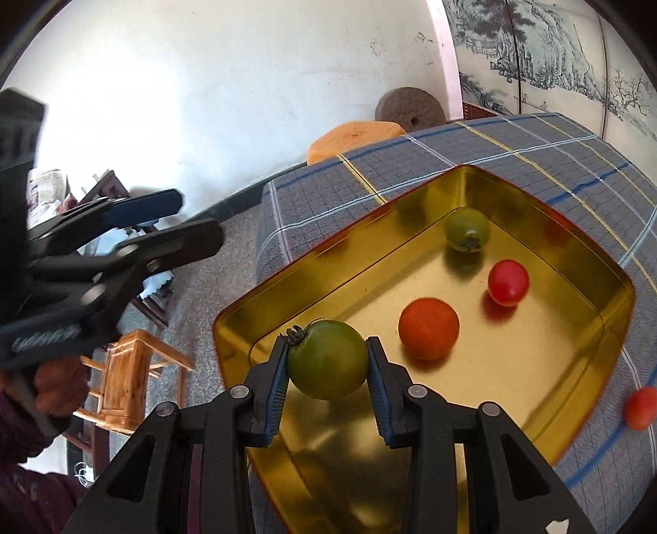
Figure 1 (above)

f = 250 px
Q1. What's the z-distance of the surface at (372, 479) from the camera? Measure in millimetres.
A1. 109

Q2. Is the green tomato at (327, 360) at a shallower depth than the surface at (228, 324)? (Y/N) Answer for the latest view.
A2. Y

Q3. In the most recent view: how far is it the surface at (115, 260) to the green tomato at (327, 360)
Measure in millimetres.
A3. 91

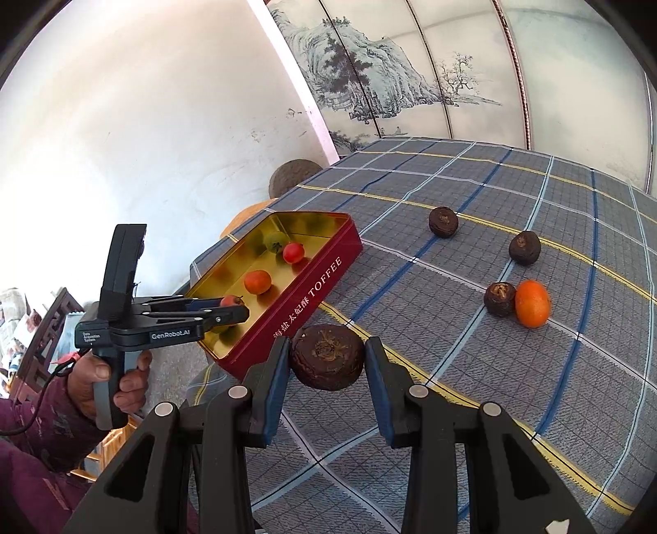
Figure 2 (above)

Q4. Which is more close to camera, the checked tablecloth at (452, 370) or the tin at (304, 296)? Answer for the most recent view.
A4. checked tablecloth

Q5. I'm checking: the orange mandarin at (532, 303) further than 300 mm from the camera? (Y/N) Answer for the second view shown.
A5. N

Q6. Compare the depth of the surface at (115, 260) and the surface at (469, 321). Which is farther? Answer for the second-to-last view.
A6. surface at (469, 321)

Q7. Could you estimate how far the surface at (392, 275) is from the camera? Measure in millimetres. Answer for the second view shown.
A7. 280

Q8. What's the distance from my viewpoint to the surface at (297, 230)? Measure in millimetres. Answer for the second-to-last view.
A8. 254

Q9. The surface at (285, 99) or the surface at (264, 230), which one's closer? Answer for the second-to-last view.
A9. surface at (264, 230)

